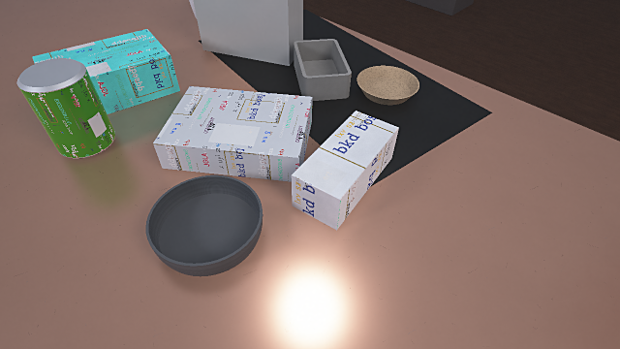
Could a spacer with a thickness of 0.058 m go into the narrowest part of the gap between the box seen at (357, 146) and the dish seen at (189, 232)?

No.

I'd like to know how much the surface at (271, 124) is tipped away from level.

Approximately 0°.

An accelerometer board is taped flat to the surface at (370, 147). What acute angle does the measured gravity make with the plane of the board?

Approximately 90°.

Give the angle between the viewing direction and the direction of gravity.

Approximately 44°.

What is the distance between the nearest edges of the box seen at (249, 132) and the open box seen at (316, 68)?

Approximately 0.052 m.

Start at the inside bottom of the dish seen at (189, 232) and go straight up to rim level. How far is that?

Approximately 0.025 m.

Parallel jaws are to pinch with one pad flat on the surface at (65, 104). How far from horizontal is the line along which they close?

Approximately 0°.

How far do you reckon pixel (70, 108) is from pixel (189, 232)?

Approximately 0.211 m.

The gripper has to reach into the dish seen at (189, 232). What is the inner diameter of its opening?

Approximately 0.116 m.

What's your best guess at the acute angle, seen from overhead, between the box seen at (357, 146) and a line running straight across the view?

Approximately 56°.

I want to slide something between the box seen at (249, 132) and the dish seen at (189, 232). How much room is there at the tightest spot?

Approximately 0.027 m.

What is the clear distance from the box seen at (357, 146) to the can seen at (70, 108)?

Approximately 0.273 m.

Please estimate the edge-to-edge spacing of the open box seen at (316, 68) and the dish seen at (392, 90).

Approximately 0.013 m.

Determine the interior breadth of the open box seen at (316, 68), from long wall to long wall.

Approximately 0.066 m.

